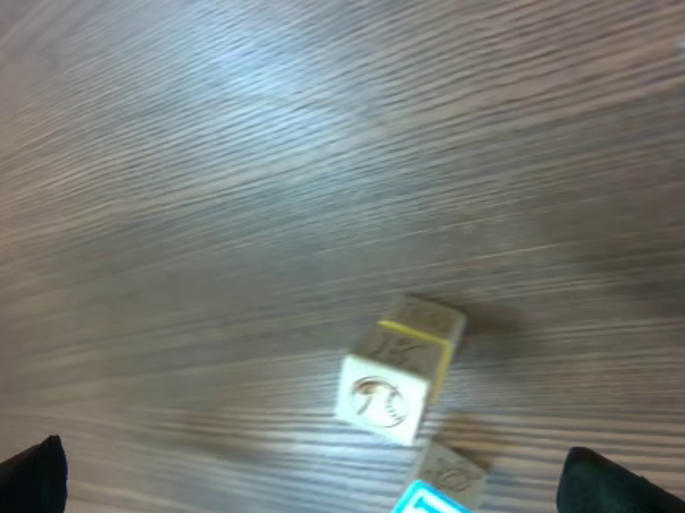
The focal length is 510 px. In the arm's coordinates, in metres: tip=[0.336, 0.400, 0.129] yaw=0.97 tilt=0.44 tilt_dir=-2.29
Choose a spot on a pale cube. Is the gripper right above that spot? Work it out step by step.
Pale cube: pixel (400, 381)
Where the gripper would land: (457, 256)
Gap right in the image ≈ -0.005 m
Gap up in the image ≈ -0.028 m
Image right, in the arm's axes = (cos(yaw), sin(yaw)) = (cos(0.97), sin(0.97)) = (0.565, 0.825)
Image up, in the arm's axes = (-sin(yaw), cos(yaw)) = (-0.825, 0.565)
Move = gap right × image right + gap up × image up = -0.005 × (0.565, 0.825) + (-0.028) × (-0.825, 0.565) = (0.020, -0.020) m
Target = tip + move = (0.336, 0.400) + (0.020, -0.020) = (0.356, 0.380) m
Distance to move = √(0.020² + (-0.020)²) = 0.028 m
Lined up (within 0.02 m)? 0.028 ≥ 0.02, so no
